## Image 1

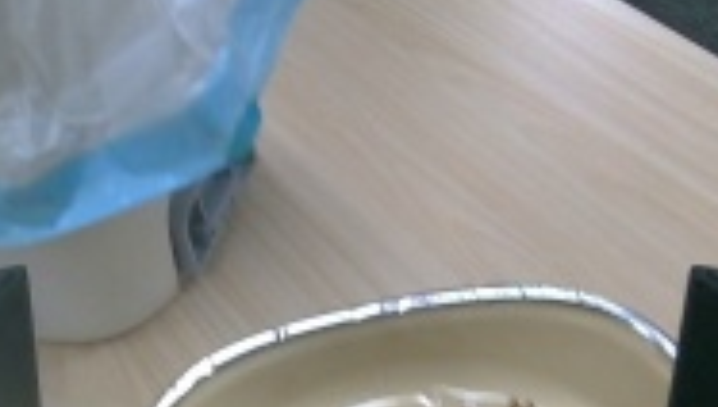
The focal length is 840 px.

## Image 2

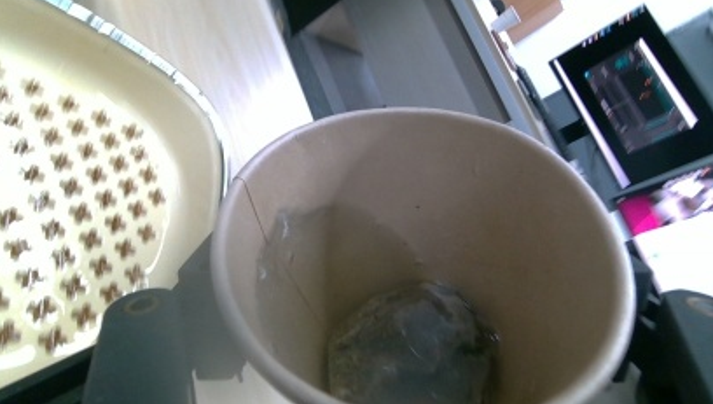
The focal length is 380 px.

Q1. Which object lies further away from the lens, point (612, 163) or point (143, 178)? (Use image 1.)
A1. Of point (612, 163) and point (143, 178), the one with the larger depth is point (612, 163).

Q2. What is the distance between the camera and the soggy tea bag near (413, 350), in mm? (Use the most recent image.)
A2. The camera sees the soggy tea bag near (413, 350) at a depth of 90 mm.

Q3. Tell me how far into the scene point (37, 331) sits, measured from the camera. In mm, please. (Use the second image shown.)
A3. From where the picture was taken, point (37, 331) is about 126 mm away.

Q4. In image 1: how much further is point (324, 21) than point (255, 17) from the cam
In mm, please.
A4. Seen from the camera, point (324, 21) lies further off than point (255, 17) by about 241 mm.

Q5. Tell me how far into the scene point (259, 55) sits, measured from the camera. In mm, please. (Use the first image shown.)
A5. In camera coordinates, point (259, 55) has a depth of 233 mm.

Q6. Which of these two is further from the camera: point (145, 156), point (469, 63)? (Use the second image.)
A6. For point (145, 156) versus point (469, 63), the deeper object is point (469, 63).

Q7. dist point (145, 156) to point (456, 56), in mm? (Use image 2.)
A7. Between point (145, 156) and point (456, 56), the distance is 1464 mm.

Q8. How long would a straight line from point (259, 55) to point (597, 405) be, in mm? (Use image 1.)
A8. The Euclidean distance from point (259, 55) to point (597, 405) measures 129 mm.

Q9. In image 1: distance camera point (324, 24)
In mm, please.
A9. Seen from the camera, point (324, 24) lies at a depth of 471 mm.

